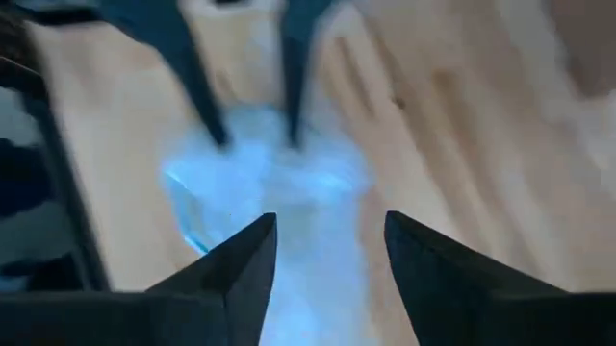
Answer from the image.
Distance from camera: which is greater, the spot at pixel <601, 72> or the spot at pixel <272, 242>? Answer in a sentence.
The more distant is the spot at pixel <601, 72>.

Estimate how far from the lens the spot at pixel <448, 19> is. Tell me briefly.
11.3 inches from the camera.

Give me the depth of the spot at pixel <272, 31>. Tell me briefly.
Approximately 10.8 inches.

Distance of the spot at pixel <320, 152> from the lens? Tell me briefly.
Close to 10.1 inches.

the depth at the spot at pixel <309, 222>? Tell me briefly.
Approximately 9.7 inches.

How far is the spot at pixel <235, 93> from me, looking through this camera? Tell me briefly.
Estimated at 10.3 inches.

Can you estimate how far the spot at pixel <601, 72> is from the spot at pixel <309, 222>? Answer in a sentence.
It comes to 11.7 inches.

